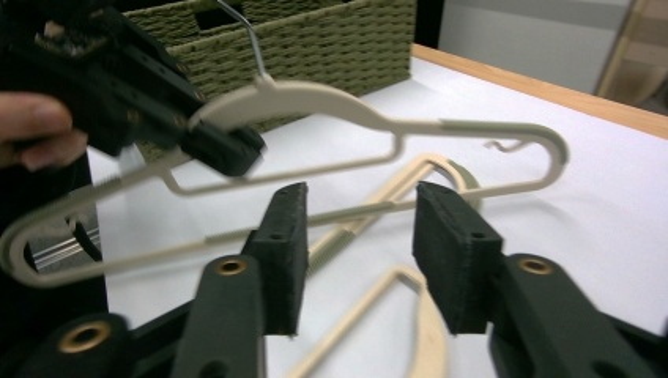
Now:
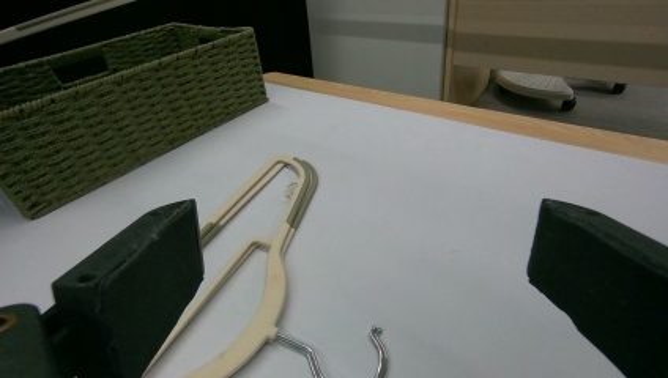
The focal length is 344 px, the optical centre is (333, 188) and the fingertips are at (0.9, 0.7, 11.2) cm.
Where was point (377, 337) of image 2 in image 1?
out of view
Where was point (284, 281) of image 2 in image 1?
[443, 351]
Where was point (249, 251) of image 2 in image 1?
[390, 281]
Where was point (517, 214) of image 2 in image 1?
out of view
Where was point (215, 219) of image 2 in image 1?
[348, 226]
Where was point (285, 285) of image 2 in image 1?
[445, 360]
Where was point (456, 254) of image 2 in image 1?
out of view
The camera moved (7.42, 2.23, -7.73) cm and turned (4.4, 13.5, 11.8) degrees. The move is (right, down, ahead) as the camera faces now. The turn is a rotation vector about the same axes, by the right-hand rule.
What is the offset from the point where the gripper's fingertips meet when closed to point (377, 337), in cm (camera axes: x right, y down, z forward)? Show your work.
Same point in image 1: out of view, so can't triangulate
Estimated depth ≈ 23.3 cm
Right of the camera = (x - centre x) · depth / focal length = (377 - 333) · 23.3 / 344 = 3.0 cm
Down from the camera = (y - centre y) · depth / focal length = (337 - 188) · 23.3 / 344 = 10.1 cm
From the fingertips = (right, down, depth) - fingertips = (3.0, 10.1, 23.3) - (0.9, 0.7, 11.2) = (2.1, 9.4, 12.1) cm
Between the fingers? no
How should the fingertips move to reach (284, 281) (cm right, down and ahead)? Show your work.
Same point in image 1: (443, 351)
Lens distortion: small
Without the rotation = (443, 351) rotated by (-4.4, -13.5, -11.8) degrees = (394, 356)
Shift in x = 394 - 284 = 110 px
Pixels from centre = 394 - 333 = 61 px
Depth = (focal length · move right - pixels from centre · move ahead) / shift = (344 · 7.42 - 61 · (-7.73)) / 110 = (2552.48 - (-471.53)) / 110 = 3024.01 / 110 = 27.5 cm
Right of the camera = (x - centre x) · depth / focal length = (284 - 333) · 27.5 / 344 = -3.9 cm
Down from the camera = (y - centre y) · depth / focal length = (281 - 188) · 27.5 / 344 = 7.4 cm
From the fingertips = (right, down, depth) - fingertips = (-3.9, 7.4, 27.5) - (0.9, 0.7, 11.2) = (-4.8, 6.7, 16.3) cm
Between the fingers? no
